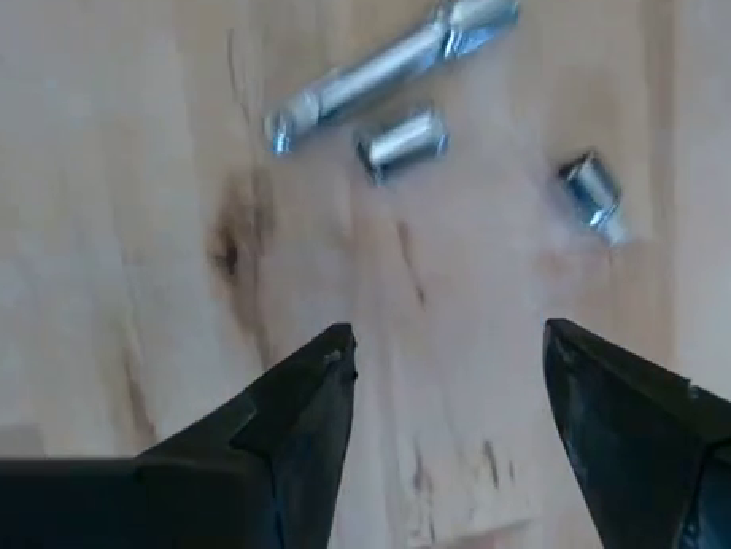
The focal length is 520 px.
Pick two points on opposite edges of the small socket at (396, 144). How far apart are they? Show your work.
Real size ≈ 2.5 cm
Edge pixels: (362, 160), (443, 123)
Size in the image = √((443 − 362)² + (160 − 123)²) = 89 px
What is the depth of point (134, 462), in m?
0.035
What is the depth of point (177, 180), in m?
0.128
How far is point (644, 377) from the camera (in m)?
0.080
